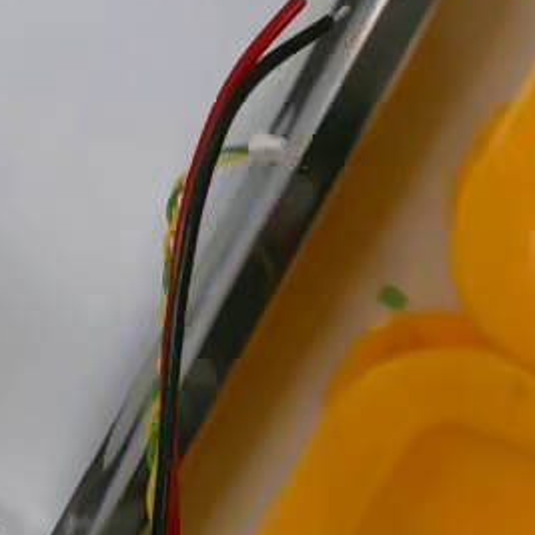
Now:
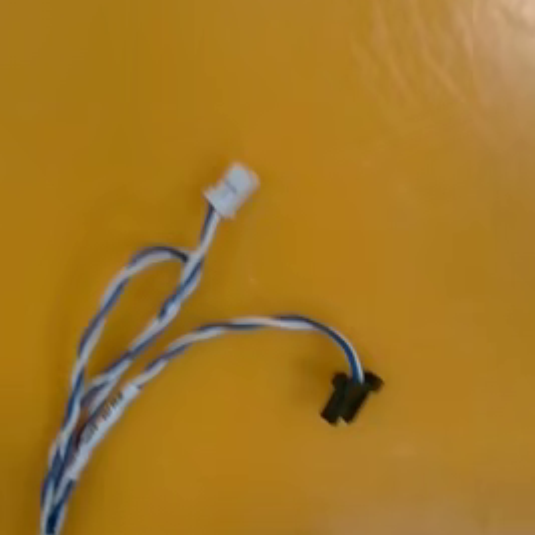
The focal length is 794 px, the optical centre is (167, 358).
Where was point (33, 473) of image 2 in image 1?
out of view
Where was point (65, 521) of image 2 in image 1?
out of view
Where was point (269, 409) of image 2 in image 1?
out of view
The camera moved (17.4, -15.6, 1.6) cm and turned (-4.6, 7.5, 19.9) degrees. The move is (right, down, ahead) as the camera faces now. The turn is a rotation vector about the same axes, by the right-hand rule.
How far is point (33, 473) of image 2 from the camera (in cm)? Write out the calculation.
In image 1: out of view, so can't triangulate
Estimated depth ≈ 16.5 cm
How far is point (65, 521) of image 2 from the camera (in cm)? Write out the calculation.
In image 1: out of view, so can't triangulate
Estimated depth ≈ 16.9 cm
